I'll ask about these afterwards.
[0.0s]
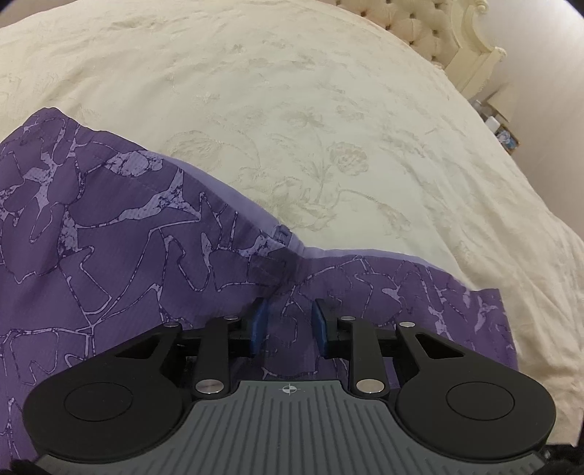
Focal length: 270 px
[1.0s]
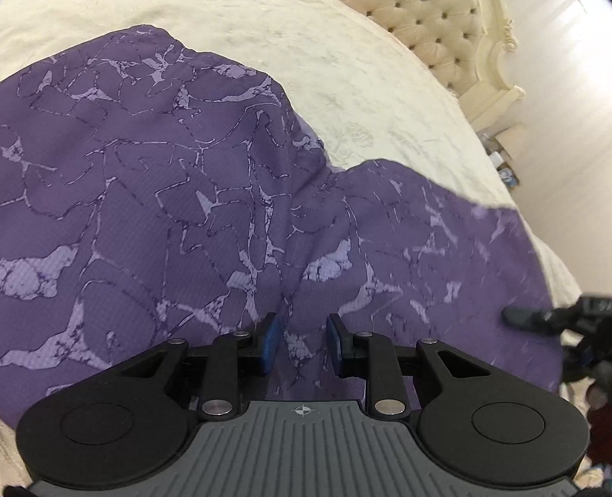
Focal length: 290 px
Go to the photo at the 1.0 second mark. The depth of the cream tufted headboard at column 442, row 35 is 1092 mm.
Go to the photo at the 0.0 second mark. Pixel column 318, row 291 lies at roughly 150 mm from the camera.
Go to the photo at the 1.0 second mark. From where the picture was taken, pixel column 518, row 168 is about 1400 mm away.
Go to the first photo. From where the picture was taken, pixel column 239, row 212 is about 146 mm away.
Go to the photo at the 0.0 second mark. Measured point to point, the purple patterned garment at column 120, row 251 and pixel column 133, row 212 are 22 mm apart.
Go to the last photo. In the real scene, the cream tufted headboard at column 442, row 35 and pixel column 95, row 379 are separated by 1738 mm, point to point.
